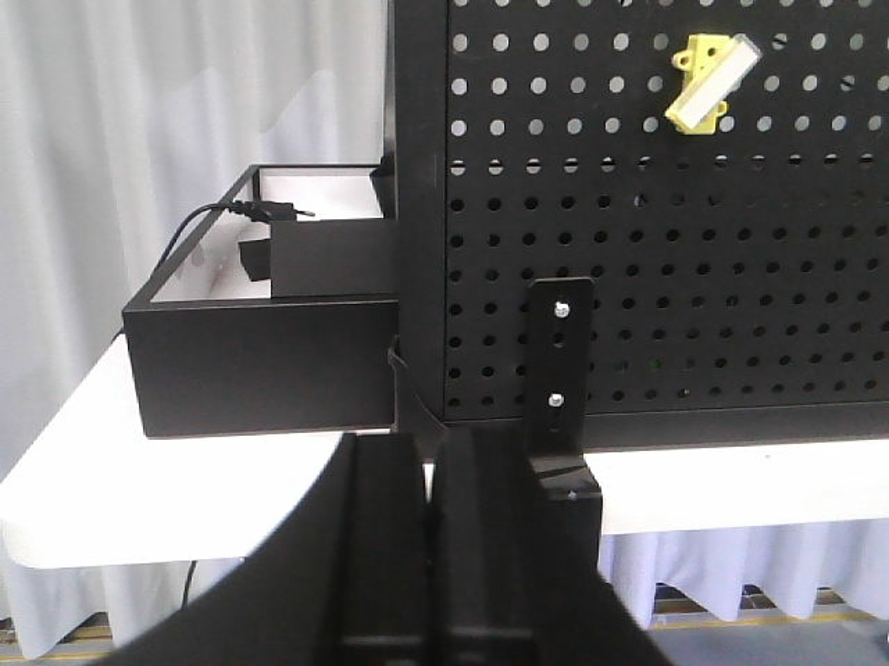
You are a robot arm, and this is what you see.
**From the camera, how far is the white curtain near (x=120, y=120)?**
96.7 centimeters

